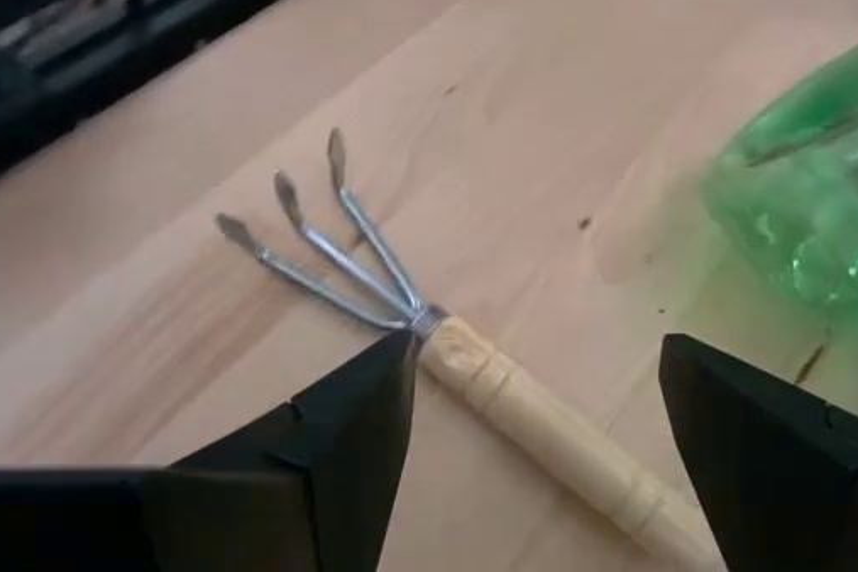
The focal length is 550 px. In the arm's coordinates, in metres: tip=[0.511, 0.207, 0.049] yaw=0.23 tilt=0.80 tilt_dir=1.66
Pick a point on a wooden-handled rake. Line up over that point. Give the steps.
Wooden-handled rake: at (513, 407)
Where the gripper would land: (508, 401)
Gap right in the image ≈ 0.001 m
Gap up in the image ≈ 0.000 m
Image right, in the arm's axes = (cos(yaw), sin(yaw)) = (cos(0.23), sin(0.23)) = (0.974, 0.228)
Image up, in the arm's axes = (-sin(yaw), cos(yaw)) = (-0.228, 0.974)
Move = gap right · image right + gap up · image up = 0.001 · (0.974, 0.228) + 0.000 · (-0.228, 0.974) = (0.001, 0.000) m
Goal = tip + move = (0.511, 0.207) + (0.001, 0.000) = (0.512, 0.207) m
Length of the move = √(0.001² + 0.000²) = 0.001 m
Lined up before moving (within 0.02 m)? 0.001 < 0.02, so yes
